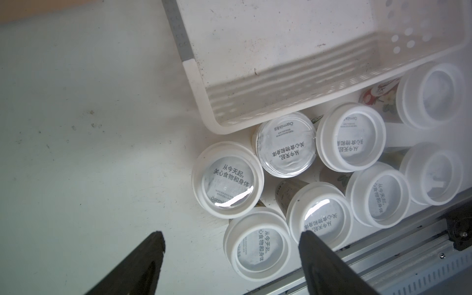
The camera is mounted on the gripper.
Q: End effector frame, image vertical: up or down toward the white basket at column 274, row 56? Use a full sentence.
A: Per the wrist feed, pointing the jaws at the white basket at column 274, row 56 needs a move up.
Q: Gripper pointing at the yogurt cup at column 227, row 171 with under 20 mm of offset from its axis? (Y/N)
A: Y.
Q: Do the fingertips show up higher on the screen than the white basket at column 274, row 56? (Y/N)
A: N.
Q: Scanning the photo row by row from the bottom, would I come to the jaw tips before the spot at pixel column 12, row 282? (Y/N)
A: N.
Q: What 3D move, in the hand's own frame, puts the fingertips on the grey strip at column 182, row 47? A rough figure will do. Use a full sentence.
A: Relative to the jaws and in their own frame, the grey strip at column 182, row 47 is 41 mm left, 94 mm up and 90 mm forward.
